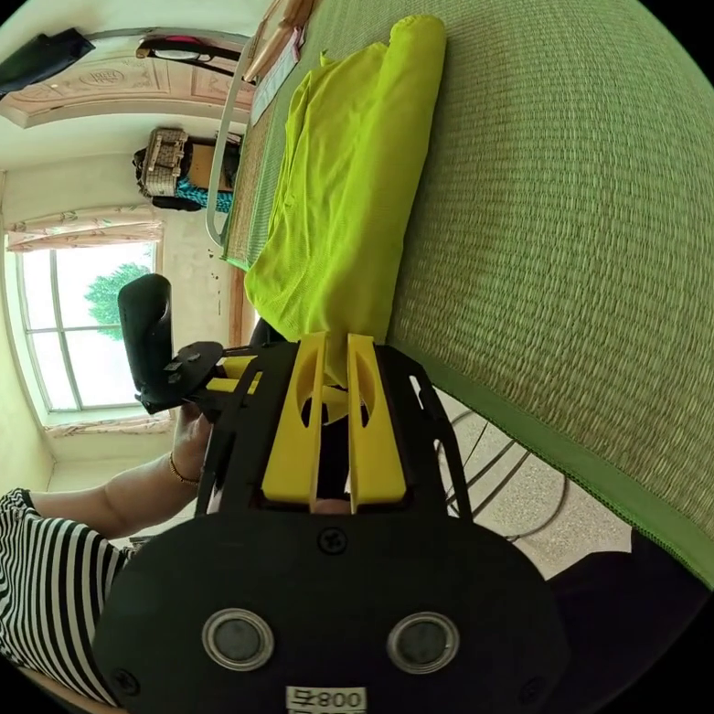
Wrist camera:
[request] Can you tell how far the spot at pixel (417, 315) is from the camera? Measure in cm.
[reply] 26.9cm or so.
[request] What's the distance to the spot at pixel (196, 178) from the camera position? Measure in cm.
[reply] I'd say 188.5cm.
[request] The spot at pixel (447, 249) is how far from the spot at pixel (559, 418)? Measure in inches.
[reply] About 7.1in, straight-line.
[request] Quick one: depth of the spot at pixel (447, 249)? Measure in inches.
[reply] Around 9.2in.
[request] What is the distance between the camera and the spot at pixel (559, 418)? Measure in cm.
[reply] Roughly 15.8cm.
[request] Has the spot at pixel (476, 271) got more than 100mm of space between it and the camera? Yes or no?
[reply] yes
